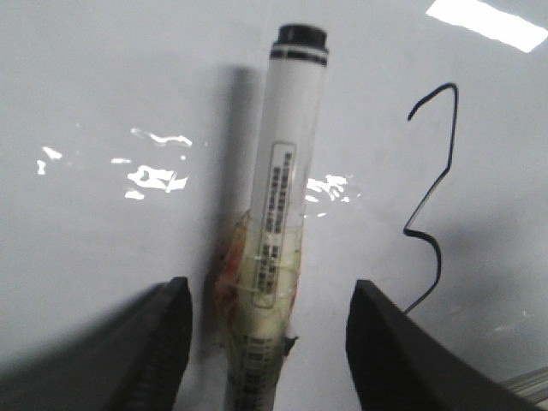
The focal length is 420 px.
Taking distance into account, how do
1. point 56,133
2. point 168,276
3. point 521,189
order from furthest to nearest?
1. point 521,189
2. point 168,276
3. point 56,133

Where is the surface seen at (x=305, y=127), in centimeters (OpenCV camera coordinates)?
(0.8, -1.6, 10.8)

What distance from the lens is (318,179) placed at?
0.145 meters

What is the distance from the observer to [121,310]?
0.390 ft

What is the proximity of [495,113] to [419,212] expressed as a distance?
0.058m

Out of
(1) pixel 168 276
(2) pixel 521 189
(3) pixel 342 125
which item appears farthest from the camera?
(2) pixel 521 189

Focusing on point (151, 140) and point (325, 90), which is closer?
point (151, 140)

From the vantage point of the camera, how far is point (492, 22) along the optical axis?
6.80 inches

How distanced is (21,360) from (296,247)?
7.7cm

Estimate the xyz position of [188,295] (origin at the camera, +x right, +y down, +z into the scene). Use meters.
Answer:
(-0.020, 0.025, 0.100)

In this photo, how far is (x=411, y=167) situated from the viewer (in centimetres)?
16.6

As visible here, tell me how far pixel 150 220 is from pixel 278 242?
37mm

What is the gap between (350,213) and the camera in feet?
0.508

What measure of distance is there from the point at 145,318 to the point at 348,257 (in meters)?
0.089

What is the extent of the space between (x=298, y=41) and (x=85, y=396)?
0.085 meters

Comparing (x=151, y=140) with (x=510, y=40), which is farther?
(x=510, y=40)

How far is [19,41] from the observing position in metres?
0.096

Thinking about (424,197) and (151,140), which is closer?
(151,140)

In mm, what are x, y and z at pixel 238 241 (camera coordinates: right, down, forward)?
(-10, 15, 123)

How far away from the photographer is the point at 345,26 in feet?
0.451

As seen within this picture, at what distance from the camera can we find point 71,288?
0.367ft

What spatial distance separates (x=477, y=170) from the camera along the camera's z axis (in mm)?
188

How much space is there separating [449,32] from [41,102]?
0.462ft
